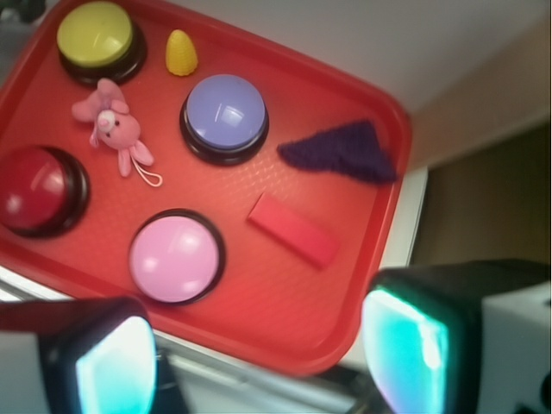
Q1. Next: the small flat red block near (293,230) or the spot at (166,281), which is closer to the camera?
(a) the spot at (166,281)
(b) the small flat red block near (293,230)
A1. a

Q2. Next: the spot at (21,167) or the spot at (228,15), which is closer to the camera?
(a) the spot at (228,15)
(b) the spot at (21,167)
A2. b

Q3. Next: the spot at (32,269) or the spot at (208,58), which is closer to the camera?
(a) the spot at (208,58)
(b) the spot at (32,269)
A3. b

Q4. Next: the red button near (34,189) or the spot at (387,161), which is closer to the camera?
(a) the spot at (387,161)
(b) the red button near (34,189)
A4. b

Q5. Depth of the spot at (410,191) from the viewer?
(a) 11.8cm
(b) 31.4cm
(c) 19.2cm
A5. b

